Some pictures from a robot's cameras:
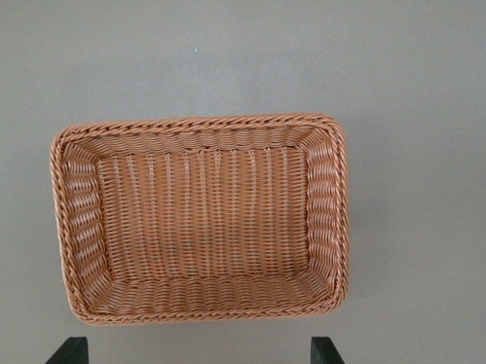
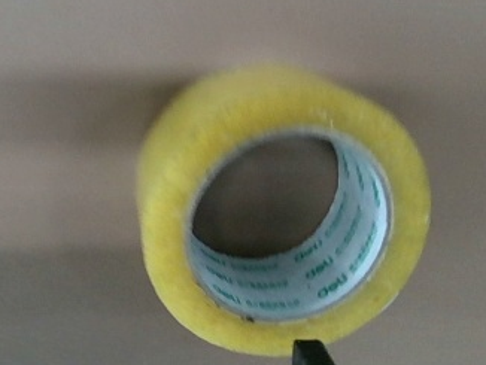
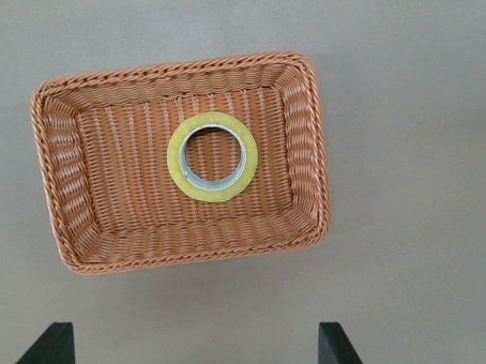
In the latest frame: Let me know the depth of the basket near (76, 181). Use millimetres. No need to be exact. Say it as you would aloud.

Five hundred thirty millimetres.

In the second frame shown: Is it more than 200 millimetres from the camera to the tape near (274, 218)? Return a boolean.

True

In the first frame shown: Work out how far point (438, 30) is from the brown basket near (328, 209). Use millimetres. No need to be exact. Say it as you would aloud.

Two hundred seventy-two millimetres.

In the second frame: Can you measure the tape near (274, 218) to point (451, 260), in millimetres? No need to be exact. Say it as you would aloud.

Ninety-four millimetres.

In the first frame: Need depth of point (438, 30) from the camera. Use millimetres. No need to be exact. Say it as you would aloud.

Five hundred three millimetres.

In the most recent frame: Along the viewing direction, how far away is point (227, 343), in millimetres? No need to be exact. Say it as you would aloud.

Six hundred six millimetres.

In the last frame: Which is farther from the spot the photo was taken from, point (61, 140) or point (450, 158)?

Point (450, 158).

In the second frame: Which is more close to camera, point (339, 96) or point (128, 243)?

Point (339, 96).

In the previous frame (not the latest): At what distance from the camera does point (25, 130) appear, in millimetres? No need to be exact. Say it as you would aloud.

Two hundred twenty-seven millimetres.

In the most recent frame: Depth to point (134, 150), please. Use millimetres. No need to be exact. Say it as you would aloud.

Five hundred fifty millimetres.

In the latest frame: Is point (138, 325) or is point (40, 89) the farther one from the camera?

Point (138, 325).

